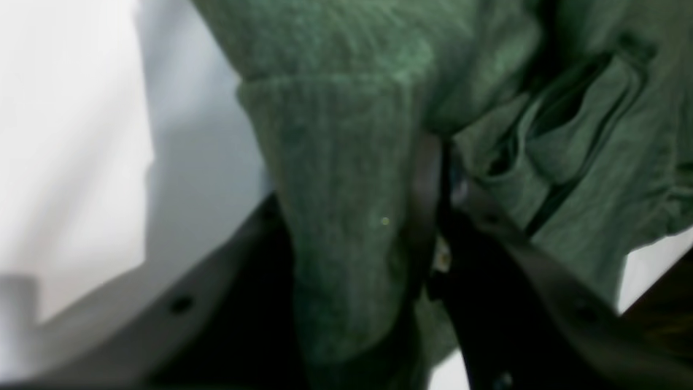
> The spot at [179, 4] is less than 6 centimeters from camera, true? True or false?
false
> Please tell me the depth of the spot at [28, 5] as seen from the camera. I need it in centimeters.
10.5 centimeters or so.
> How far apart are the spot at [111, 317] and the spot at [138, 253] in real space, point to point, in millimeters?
19 millimeters
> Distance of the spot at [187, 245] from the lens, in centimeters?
Roughly 12.8 centimeters.
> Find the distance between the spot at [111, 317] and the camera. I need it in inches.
Approximately 4.8 inches.
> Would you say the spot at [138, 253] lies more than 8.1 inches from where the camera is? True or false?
false
